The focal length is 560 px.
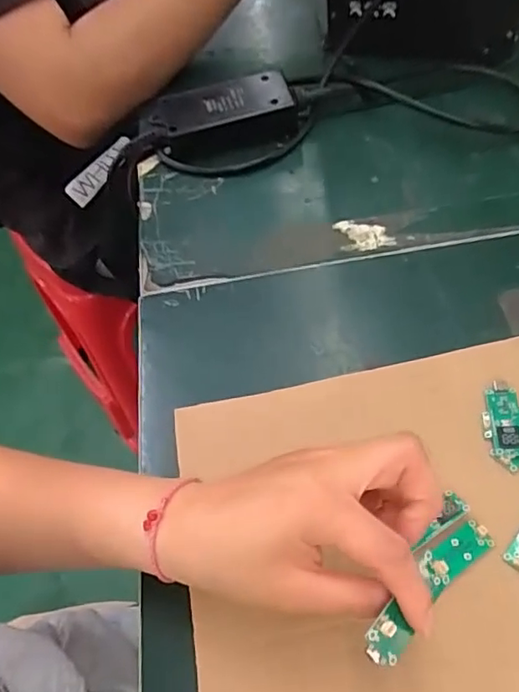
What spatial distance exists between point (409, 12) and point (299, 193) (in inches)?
8.46

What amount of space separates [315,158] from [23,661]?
441 mm

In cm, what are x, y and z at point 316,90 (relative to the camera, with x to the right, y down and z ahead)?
(5.7, -22.1, 52.9)

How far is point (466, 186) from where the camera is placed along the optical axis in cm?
46.6

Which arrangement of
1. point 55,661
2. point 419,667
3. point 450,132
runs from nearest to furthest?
point 419,667
point 55,661
point 450,132

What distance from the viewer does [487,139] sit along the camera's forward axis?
48.2 centimetres

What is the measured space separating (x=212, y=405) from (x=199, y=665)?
0.16 metres

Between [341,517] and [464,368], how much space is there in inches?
7.37

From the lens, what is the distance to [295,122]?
1.675 feet

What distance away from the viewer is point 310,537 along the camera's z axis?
21.6 cm

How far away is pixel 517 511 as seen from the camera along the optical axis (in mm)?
296

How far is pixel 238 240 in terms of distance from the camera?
46.0 cm

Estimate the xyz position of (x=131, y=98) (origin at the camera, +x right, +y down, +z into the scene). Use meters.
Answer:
(-0.117, -0.232, 0.596)

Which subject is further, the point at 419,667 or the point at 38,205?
the point at 38,205

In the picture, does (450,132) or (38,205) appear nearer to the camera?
(450,132)

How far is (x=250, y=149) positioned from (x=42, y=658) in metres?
0.42

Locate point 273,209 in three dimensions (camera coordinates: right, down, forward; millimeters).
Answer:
(16, -107, 477)

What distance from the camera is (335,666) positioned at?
267 millimetres

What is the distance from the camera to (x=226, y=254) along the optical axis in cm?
45.3

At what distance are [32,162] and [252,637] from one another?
0.62 meters

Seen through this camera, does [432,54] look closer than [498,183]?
No

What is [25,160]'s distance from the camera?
0.71 metres

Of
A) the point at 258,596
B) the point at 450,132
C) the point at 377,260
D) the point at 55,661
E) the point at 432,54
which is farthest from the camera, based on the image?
the point at 432,54
